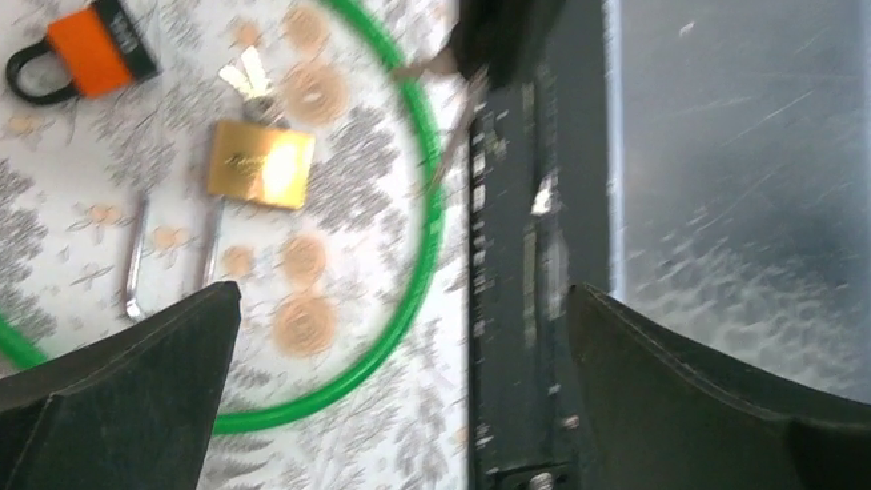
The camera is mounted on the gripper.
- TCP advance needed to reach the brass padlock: 16.4 centimeters
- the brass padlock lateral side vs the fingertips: left
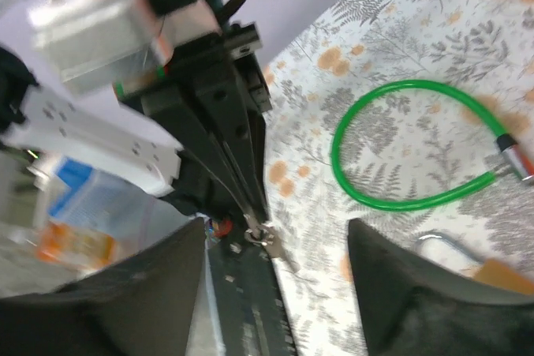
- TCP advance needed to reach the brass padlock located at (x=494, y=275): 5.5 centimeters
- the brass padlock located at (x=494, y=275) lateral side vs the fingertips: right
